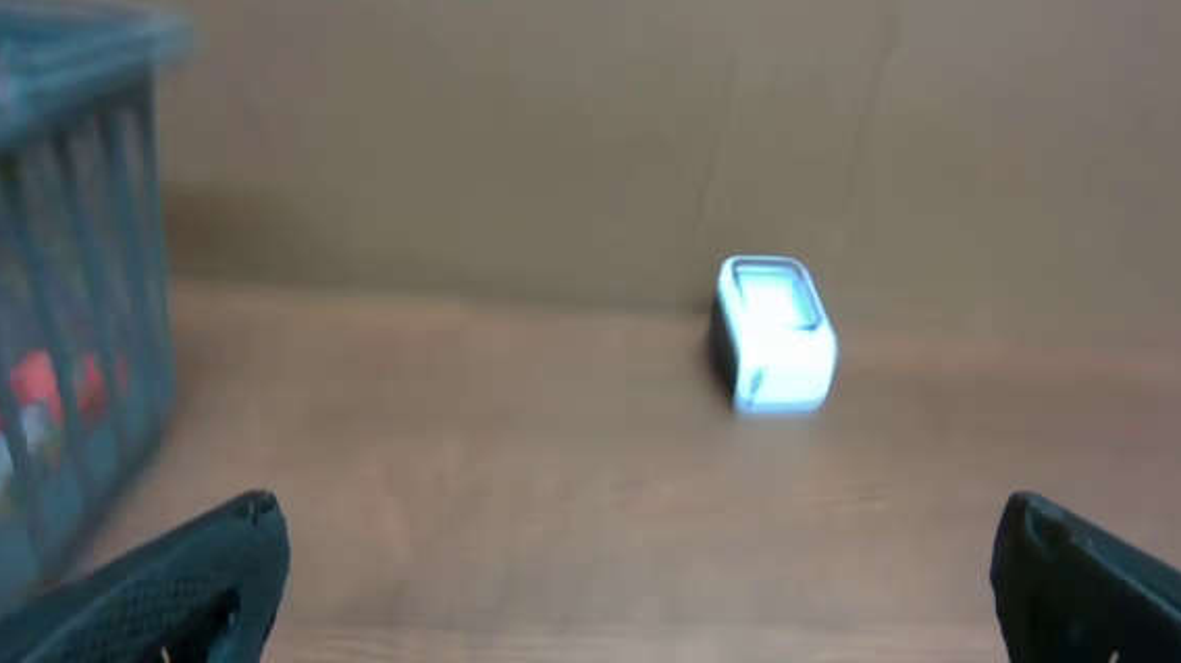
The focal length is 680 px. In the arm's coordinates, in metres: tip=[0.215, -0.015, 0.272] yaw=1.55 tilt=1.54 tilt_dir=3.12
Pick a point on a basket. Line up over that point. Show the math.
Basket: at (55, 250)
Spot straight below the gripper: below the picture
Gap right in the picture ≈ -0.260 m
Gap up in the picture ≈ 0.219 m
Picture right, in the arm's axes = (cos(yaw), sin(yaw)) = (cos(1.55), sin(1.55)) = (0.021, 1.000)
Picture up, in the arm's axes = (-sin(yaw), cos(yaw)) = (-1.000, 0.021)
Move = gap right × picture right + gap up × picture up = -0.260 × (0.021, 1.000) + 0.219 × (-1.000, 0.021) = (-0.224, -0.255) m
Target = tip + move = (0.215, -0.015) + (-0.224, -0.255) = (-0.009, -0.270) m
Length of the move = √((-0.224)² + (-0.255)²) = 0.339 m
Lined up before moving (within 0.02 m)? 0.339 ≥ 0.02, so no
